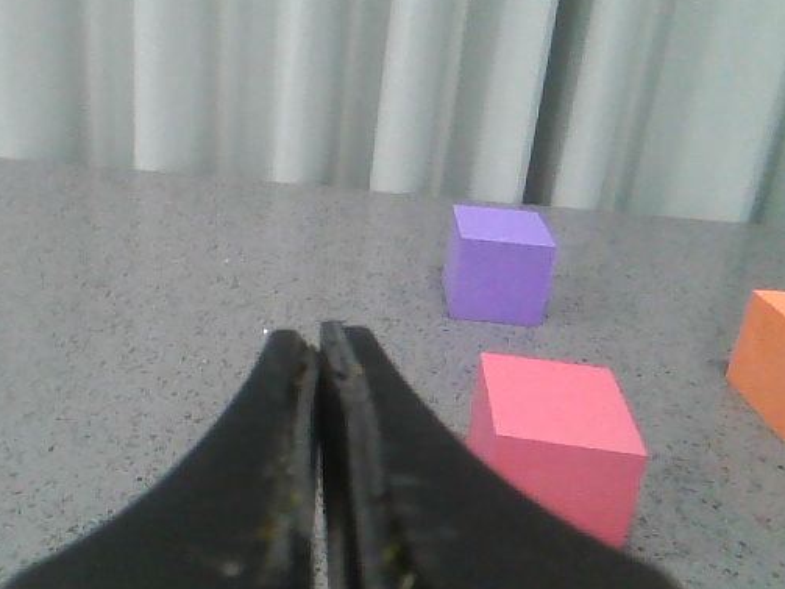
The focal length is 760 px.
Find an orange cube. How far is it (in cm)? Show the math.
Position in the image: (771, 367)
Endpoints: (770, 291), (770, 427)
Apparent size = 427 - 291 = 136 px
Actual size: about 7.5 cm
Depth = focal length * actual size / apparent size = 760 * 7.5 / 136 = 41.9 cm
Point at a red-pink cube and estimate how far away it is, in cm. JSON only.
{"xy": [553, 427], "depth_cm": 31.4}
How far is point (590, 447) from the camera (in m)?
0.30
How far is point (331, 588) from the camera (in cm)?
10.1
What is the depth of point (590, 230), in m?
0.68
